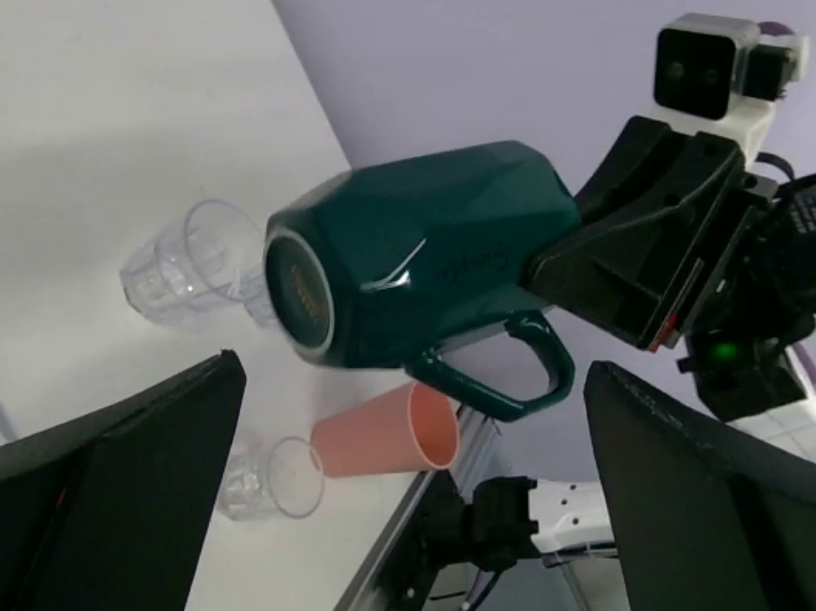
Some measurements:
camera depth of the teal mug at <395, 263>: 0.191 metres
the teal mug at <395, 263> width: 0.092 metres
